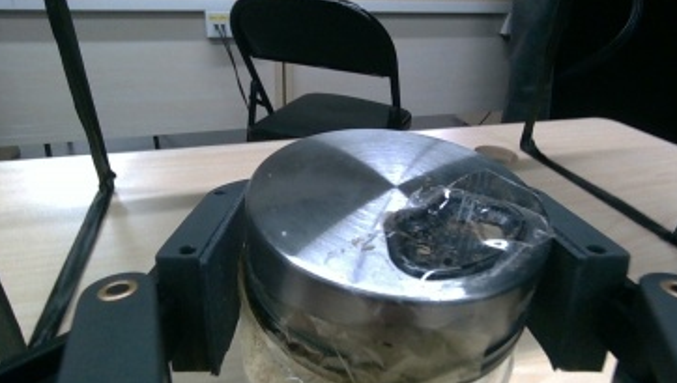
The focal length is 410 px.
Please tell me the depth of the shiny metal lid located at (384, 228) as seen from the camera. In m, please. 0.08 m.
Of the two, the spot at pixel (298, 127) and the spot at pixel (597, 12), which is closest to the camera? The spot at pixel (298, 127).
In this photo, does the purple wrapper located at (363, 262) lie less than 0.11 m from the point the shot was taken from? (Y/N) There isn't a purple wrapper in this view.
